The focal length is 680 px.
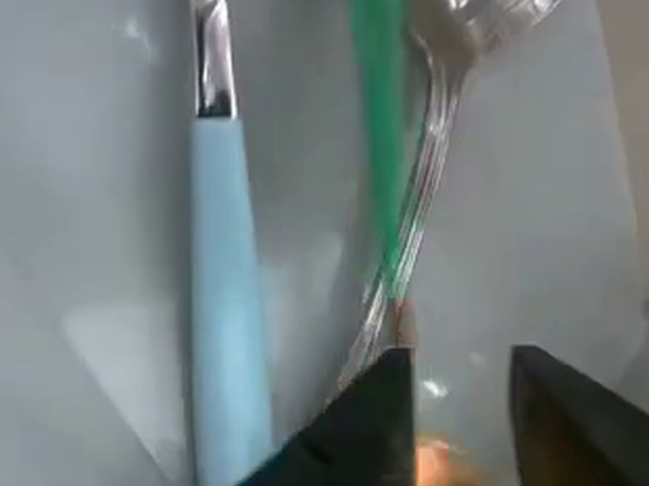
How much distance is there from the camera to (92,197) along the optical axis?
122 millimetres

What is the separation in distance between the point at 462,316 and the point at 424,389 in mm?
19

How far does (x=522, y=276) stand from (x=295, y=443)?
9.9 centimetres

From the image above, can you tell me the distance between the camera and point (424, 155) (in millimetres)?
140

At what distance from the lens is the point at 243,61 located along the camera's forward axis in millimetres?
124

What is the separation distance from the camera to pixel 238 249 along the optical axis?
12.7cm

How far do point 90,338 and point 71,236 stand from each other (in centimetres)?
2.0

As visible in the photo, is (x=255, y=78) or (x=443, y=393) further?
(x=443, y=393)

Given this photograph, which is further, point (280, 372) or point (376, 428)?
point (280, 372)

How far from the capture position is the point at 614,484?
62 mm

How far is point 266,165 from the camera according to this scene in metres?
0.130

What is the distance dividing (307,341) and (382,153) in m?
0.042

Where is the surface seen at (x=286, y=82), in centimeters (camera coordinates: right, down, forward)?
(-0.6, -2.9, 12.8)

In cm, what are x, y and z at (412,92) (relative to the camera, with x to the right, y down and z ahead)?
(1.8, -3.0, 13.6)

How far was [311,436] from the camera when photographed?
0.244ft

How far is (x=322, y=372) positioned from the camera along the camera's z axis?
0.147 metres

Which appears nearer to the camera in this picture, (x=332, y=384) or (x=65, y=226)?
(x=65, y=226)

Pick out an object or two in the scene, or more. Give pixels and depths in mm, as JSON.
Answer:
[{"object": "white caddy", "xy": [1, 172], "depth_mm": 118}, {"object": "green-handled utensil", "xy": [370, 88], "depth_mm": 133}, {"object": "light-blue-handled spoon", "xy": [224, 253], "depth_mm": 127}]
